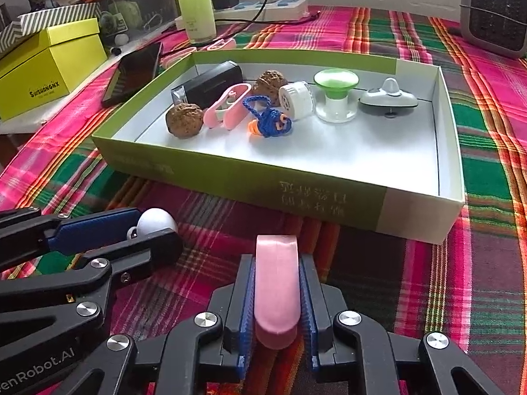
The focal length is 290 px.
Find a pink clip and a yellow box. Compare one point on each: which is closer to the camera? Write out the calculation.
Pink clip: at (227, 111), depth ≈ 20.7 cm
Yellow box: at (55, 60), depth ≈ 33.6 cm
Compare the depths: 20.7 < 33.6
Answer: pink clip
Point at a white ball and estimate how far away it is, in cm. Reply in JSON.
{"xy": [154, 218], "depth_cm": 13.6}
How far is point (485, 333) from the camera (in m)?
0.10
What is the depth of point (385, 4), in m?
0.49
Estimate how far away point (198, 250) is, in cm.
15.3
